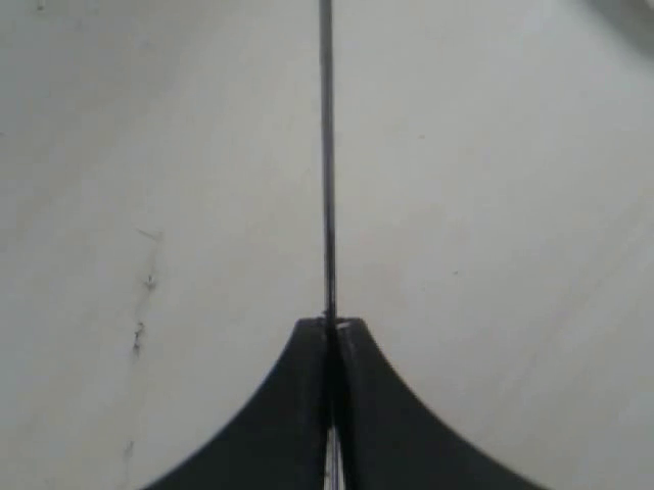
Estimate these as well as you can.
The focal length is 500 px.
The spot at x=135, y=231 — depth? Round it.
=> 23 cm
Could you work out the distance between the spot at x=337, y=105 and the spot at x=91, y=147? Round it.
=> 11 cm
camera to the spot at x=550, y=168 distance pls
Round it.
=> 24 cm
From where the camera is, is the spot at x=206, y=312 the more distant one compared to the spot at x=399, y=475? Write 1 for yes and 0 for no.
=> 1
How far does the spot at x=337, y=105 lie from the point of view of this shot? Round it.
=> 23 cm
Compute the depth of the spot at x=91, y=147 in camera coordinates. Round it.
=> 23 cm
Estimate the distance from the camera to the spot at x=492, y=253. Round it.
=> 24 cm
